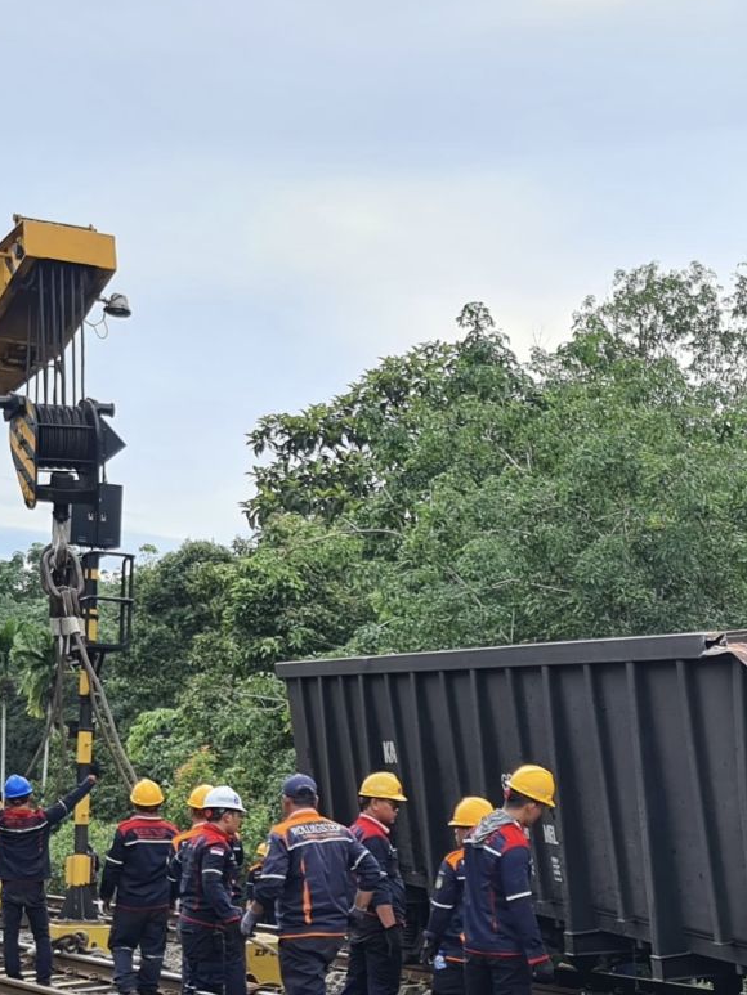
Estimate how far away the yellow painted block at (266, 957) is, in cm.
1127.3
